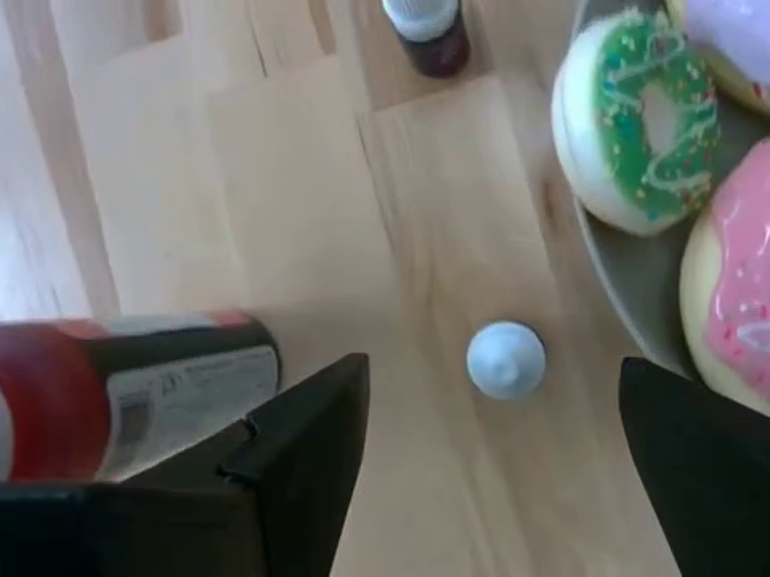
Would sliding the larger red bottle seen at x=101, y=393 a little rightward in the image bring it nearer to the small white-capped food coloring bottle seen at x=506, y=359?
yes
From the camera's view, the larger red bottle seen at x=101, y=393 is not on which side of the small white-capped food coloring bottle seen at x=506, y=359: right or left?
right
